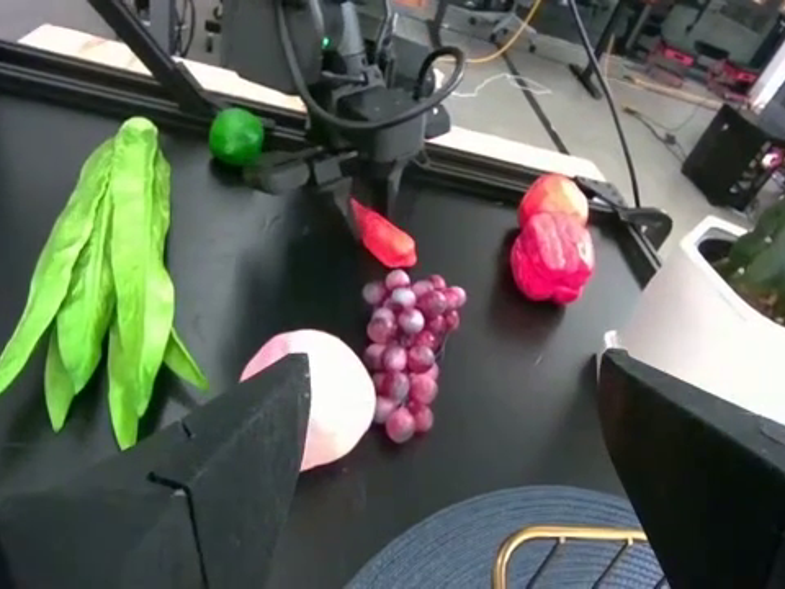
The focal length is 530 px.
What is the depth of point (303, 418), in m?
0.097
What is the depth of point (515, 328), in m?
0.458
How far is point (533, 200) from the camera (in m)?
0.541
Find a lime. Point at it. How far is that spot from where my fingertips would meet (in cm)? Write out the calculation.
Where the fingertips would meet: at (466, 380), depth ≈ 10.9 cm
Lime: at (234, 136), depth ≈ 49.4 cm
Forward = object depth − fingertip depth = 49.4 − 10.9 = 38.5 cm
Right of the fingertips ≈ -17.9 cm
Down from the fingertips ≈ -16.2 cm
Distance = √(forward² + right² + down²) = √(38.5² + (-17.9)² + (-16.2)²) = 45.4 cm
